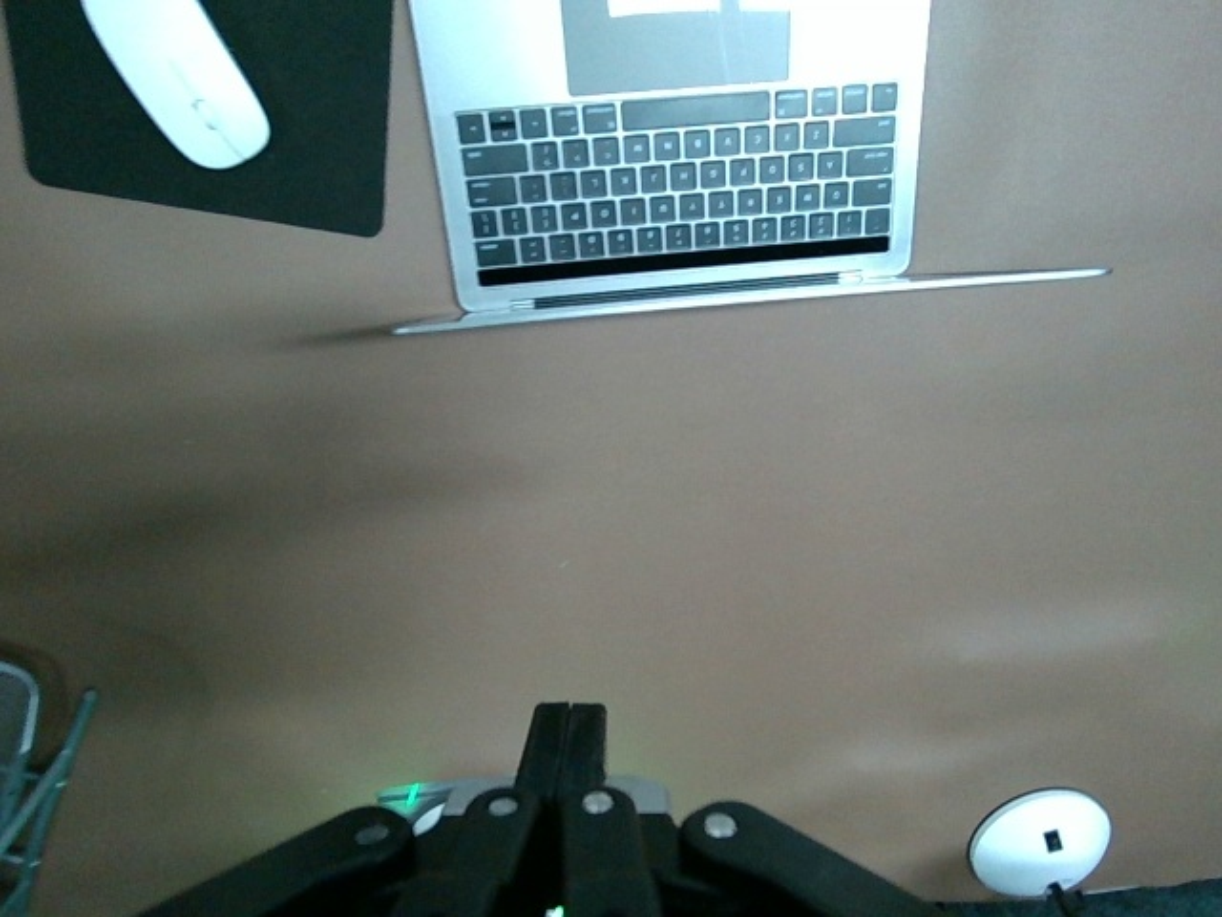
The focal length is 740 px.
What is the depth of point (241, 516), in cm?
53.6
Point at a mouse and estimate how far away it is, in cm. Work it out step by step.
Position in the image: (163, 46)
Opposite edges: (136, 98), (222, 44)
Size in the image = sqrt((222 - 136)**2 + (98 - 44)**2) = 102 px
Real size ~ 5.7 cm
Depth = focal length * real size / size in the image = 740 * 5.7 / 102 = 41.4 cm
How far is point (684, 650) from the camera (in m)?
0.615
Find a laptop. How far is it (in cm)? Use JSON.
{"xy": [642, 153], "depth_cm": 45.5}
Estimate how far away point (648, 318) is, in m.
0.503
